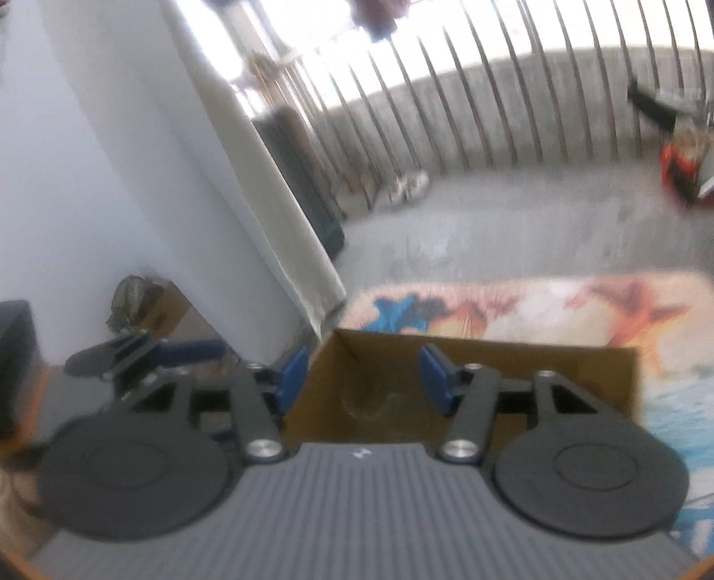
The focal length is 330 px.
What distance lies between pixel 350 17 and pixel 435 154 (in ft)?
3.52

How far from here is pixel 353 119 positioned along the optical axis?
6.646ft

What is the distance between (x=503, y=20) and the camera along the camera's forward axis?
1156 mm

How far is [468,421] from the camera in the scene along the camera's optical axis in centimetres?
6.5

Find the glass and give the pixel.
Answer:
(371, 404)

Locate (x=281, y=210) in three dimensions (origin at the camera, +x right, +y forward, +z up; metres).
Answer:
(-0.285, 1.122, 0.220)

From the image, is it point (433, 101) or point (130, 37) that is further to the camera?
point (433, 101)

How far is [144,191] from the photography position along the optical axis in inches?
34.35

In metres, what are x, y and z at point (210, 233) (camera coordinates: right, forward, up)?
(-0.528, 1.061, 0.138)

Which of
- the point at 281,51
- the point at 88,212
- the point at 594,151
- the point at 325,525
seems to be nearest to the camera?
the point at 325,525

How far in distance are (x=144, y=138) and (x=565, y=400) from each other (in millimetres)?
1166

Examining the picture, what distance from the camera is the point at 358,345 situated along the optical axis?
364mm

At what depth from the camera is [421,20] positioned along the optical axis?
135.0 cm

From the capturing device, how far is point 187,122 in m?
0.87

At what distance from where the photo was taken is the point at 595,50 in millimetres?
1004

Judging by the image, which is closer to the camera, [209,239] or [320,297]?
[209,239]

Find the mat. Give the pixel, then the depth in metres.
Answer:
[558,308], 0.385 metres

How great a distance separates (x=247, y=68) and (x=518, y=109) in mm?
1690

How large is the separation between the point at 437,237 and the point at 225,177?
38.14 inches
